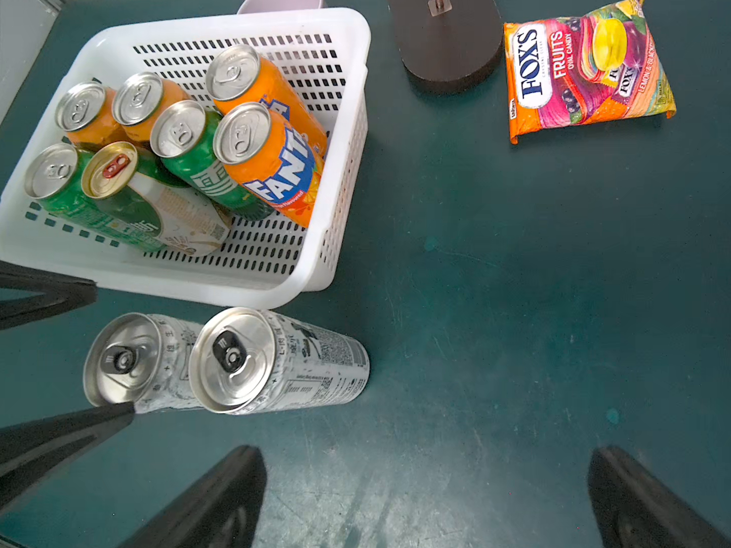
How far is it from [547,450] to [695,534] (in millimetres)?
242

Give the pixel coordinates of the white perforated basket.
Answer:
(238, 289)

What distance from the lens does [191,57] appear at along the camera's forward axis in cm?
43.3

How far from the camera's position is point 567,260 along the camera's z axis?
0.293 meters

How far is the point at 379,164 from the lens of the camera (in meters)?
0.396

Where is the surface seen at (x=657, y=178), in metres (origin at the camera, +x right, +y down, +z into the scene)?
(0.278, -0.085, 0.284)

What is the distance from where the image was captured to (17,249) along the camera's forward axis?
0.383 meters

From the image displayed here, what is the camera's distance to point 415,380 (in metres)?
0.311

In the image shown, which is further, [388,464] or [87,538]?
[87,538]

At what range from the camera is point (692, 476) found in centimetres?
21.8

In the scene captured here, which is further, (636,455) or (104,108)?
(104,108)

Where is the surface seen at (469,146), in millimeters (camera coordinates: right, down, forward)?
(117, -132, 363)

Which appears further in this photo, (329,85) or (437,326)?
(329,85)

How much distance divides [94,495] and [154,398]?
0.260 metres

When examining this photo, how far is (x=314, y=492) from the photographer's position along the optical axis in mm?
315

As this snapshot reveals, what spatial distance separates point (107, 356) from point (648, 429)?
38.4 centimetres

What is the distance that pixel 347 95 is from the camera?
0.295 m

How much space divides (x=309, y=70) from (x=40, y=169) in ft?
0.871
